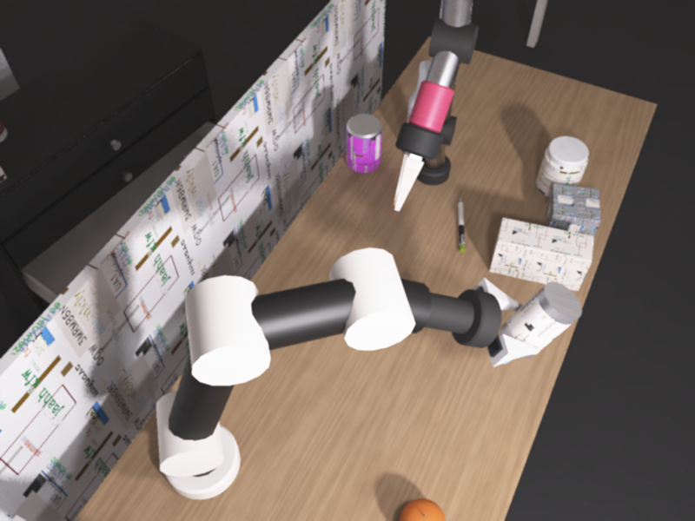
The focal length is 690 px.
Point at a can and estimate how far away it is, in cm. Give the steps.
Position in the image: (363, 142)
Opposite edges: (364, 114), (364, 172)
Size in pixels = 172 - 114 = 58 px
Actual size ≈ 12.3 cm
Distance = focal length * actual size / size in pixels = 690 * 12.3 / 58 = 146.3 cm
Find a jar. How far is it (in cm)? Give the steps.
Position in the image: (562, 164)
Opposite edges: (542, 160), (582, 175)
Size in pixels = sqrt((582 - 542)^2 + (175 - 160)^2) = 43 px
Actual size ≈ 8.2 cm
Distance = focal length * actual size / size in pixels = 690 * 8.2 / 43 = 131.6 cm
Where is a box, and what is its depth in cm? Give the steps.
Position in the image: (573, 209)
Opposite edges: (545, 206), (600, 213)
Size in pixels = sqrt((600 - 545)^2 + (213 - 206)^2) = 55 px
Actual size ≈ 10.4 cm
Distance = focal length * actual size / size in pixels = 690 * 10.4 / 55 = 130.5 cm
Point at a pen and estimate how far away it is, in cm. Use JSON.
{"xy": [461, 227], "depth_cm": 138.8}
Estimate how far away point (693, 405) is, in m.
1.893
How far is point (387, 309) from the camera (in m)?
0.816
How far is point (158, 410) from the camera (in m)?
1.000
